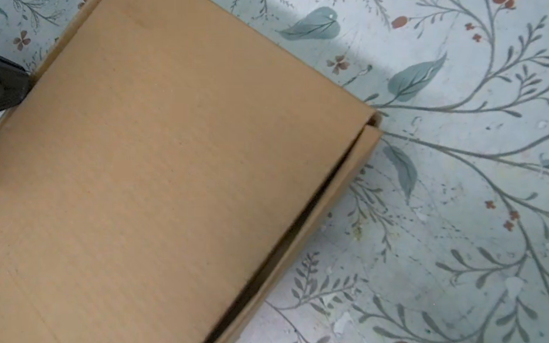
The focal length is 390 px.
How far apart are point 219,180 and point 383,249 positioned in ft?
0.286

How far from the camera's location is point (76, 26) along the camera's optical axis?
0.192 meters

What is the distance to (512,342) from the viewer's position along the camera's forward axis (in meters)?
0.186

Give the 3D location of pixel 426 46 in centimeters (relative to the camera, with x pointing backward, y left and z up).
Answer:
(-21.4, -7.7, 6.1)

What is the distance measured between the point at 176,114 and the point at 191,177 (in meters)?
0.029

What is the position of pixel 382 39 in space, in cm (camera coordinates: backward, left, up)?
(-21.8, -5.6, 6.7)

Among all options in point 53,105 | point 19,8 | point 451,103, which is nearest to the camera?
point 53,105

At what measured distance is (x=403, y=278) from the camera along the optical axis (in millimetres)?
196

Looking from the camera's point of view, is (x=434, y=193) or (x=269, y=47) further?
(x=434, y=193)

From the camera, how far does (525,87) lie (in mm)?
203

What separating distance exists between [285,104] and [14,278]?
0.474 feet

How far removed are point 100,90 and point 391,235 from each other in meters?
0.155

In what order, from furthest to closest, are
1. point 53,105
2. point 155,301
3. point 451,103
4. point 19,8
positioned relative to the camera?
point 19,8
point 451,103
point 53,105
point 155,301

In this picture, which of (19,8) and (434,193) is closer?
(434,193)

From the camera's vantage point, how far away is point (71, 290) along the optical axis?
0.545 ft

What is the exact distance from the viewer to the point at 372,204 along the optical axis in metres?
0.204

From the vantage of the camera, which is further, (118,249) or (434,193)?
(434,193)

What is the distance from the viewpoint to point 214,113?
0.563ft

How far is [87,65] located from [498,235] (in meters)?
0.207

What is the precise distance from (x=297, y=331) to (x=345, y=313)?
0.96 inches

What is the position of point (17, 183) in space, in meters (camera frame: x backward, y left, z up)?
(-0.180, 0.127, -0.006)

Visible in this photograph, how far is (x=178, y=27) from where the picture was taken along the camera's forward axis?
0.181 meters

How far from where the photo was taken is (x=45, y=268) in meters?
0.170
